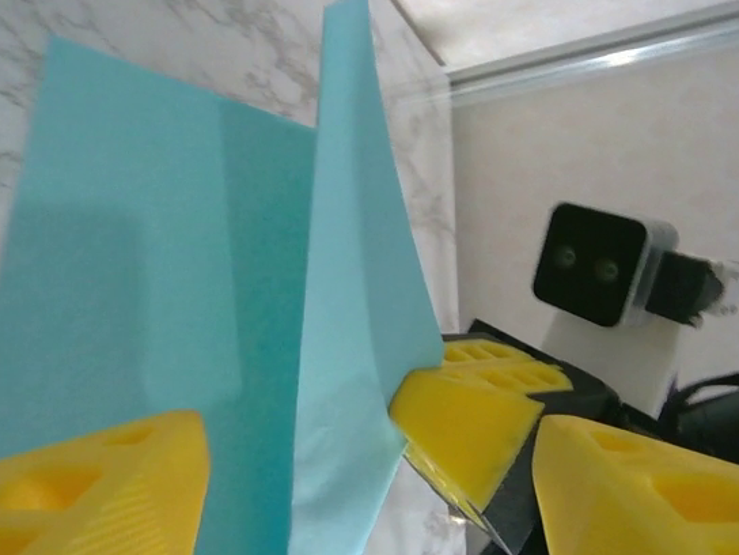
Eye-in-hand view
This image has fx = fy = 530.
How far is the point at (109,74) from the point at (561,74)? Measure in cm. Number only.
63.6
Give me the depth of the point at (109,74). Measure in cm. Number only.
25.3
Say the depth of the point at (406,376). Measure in cm. Number only.
14.7
Depth estimate for the point at (561,74), please. Measure in cm. Number only.
72.4
Tell me which of the point at (25,101) and the point at (708,193) is more distant from the lens.
point at (708,193)
Between the point at (636,501) and the point at (688,78), which is nearer the lens?
point at (636,501)
